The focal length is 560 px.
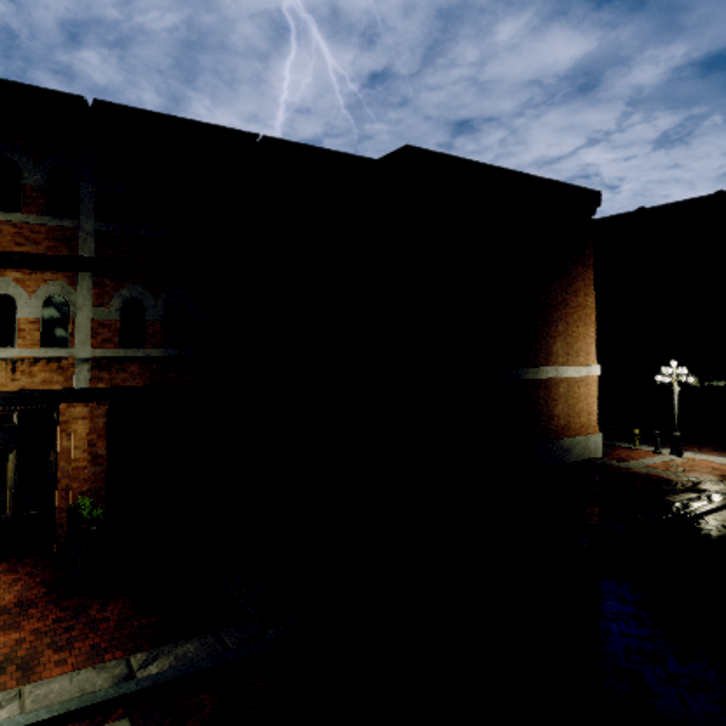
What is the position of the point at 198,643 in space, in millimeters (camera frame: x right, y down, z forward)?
(-2376, 3992, 8571)

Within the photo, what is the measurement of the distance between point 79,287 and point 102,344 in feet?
4.43

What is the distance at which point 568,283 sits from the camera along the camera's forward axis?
21.0 m

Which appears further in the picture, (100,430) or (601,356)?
(601,356)

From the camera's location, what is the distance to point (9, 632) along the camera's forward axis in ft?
29.4

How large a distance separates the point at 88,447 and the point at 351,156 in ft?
32.6

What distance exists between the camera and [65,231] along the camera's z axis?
11.9m

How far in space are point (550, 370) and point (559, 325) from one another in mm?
1807

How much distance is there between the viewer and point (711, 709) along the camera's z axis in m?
7.27

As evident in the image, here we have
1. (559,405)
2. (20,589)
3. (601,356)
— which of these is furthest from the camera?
(601,356)

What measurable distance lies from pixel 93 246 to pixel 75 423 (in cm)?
382

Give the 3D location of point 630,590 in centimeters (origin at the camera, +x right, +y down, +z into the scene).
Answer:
(489, 405, 1056)

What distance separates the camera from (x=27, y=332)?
11.7m

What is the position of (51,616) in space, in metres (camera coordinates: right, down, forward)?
(-4.96, 3.98, 9.42)

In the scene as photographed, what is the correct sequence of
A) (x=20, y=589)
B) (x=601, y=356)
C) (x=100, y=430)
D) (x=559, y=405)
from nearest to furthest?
1. (x=20, y=589)
2. (x=100, y=430)
3. (x=559, y=405)
4. (x=601, y=356)

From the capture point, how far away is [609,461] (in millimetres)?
21004

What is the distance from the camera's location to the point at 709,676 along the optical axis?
26.1 ft

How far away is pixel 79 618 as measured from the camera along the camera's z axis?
30.7 feet

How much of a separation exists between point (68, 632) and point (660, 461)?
64.3ft

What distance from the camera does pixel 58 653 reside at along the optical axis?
8367mm

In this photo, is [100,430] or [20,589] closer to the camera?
[20,589]

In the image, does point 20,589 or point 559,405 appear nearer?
point 20,589

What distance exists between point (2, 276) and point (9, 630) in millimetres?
6623
